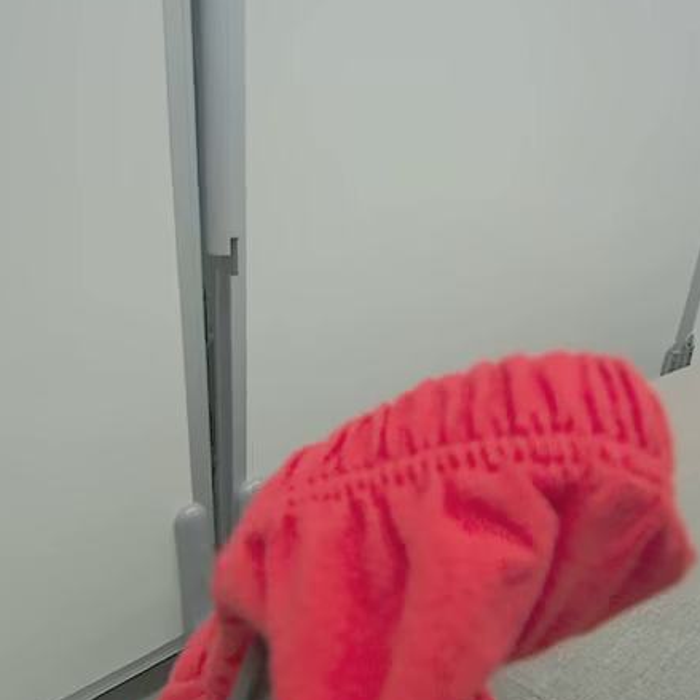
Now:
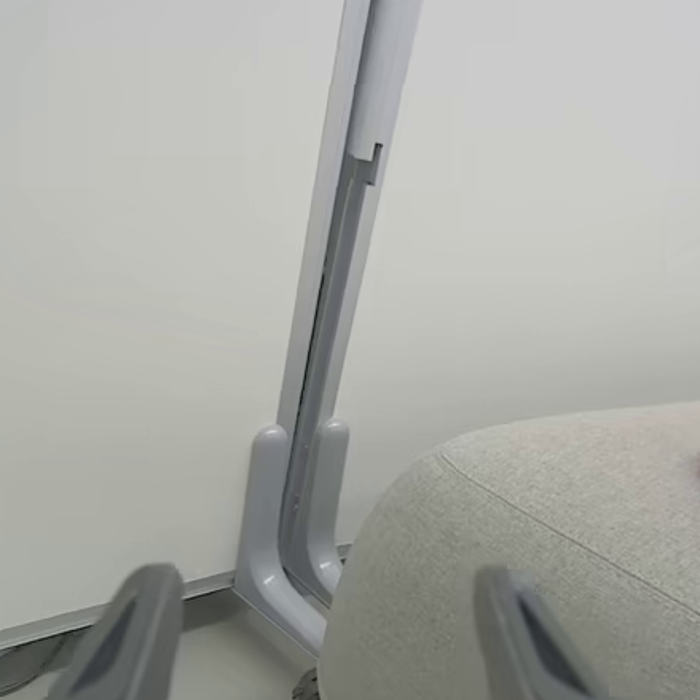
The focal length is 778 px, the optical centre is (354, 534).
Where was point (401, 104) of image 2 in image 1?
[247, 198]
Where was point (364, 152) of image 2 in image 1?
[221, 248]
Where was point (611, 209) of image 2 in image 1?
[480, 223]
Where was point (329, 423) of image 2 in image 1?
[243, 486]
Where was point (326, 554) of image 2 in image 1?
hidden
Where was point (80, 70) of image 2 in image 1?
out of view
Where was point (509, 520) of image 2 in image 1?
hidden
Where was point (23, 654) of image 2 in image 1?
out of view
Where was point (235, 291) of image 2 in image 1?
[123, 403]
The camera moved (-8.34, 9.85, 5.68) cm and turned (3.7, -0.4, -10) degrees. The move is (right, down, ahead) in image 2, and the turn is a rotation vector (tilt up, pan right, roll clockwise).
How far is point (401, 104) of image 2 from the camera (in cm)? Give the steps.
In image 1: (247, 198)
Lens distortion: small
Without the rotation = (247, 198) rotated by (-3.7, 0.4, 10) degrees = (309, 244)
Disparity in y = 244 - 104 = 140 px
Pixels from centre = 244 - 534 = -290 px
Depth = (focal length * move down - pixels from centre * move ahead) / disparity = (778 * 9.85 - (-290) * 5.68) / 140 = (7663.3 - (-1647.2)) / 140 = 9310.5 / 140 = 66.5 cm
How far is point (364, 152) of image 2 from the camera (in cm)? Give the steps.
In image 1: (221, 248)
Lens distortion: small
Without the rotation = (221, 248) rotated by (-3.7, 0.4, 10) degrees = (276, 286)
Disparity in y = 286 - 152 = 134 px
Pixels from centre = 286 - 534 = -248 px
Depth = (focal length * move down - pixels from centre * move ahead) / disparity = (778 * 9.85 - (-248) * 5.68) / 134 = (7663.3 - (-1408.64)) / 134 = 9071.94 / 134 = 67.7 cm
